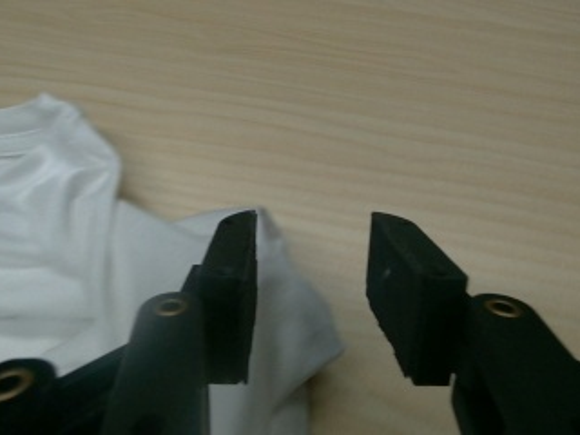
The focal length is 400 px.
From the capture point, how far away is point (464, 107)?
21.6 centimetres

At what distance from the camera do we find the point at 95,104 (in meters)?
0.21

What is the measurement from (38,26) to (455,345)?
0.968ft

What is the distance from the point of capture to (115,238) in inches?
6.75

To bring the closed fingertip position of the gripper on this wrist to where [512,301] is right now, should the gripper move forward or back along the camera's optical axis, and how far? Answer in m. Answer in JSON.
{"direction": "back", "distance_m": 0.041}

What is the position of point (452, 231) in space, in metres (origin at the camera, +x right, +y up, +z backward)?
(0.073, -0.006, -0.180)

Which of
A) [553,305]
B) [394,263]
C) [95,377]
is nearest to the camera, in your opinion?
[95,377]

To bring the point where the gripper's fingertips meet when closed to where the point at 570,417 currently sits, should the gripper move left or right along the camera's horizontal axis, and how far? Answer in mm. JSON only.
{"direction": "right", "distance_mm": 28}

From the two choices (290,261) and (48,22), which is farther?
(48,22)

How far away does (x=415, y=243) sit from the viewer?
85mm

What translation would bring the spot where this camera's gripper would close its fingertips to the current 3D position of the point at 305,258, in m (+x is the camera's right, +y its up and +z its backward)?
(0.001, -0.011, -0.060)

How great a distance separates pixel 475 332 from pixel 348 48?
21.1cm

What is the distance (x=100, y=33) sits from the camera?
0.24 meters

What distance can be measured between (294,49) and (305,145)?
7.4cm

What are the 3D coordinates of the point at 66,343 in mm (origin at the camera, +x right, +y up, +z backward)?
(-92, -52, -158)

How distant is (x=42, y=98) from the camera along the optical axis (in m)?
0.21

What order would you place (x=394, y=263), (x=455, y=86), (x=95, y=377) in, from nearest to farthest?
(x=95, y=377) < (x=394, y=263) < (x=455, y=86)

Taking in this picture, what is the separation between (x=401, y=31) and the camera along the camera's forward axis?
24.7 cm

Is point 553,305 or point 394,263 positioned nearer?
point 394,263

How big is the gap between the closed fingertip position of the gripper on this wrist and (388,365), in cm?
7.2

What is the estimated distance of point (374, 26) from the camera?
0.818 feet

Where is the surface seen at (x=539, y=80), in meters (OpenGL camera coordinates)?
(0.142, 0.078, -0.227)

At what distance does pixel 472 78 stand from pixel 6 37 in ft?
0.93

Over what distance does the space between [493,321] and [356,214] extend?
11.9 centimetres

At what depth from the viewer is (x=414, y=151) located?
20.1cm

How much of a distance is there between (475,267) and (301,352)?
0.281 feet

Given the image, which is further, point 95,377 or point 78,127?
point 78,127
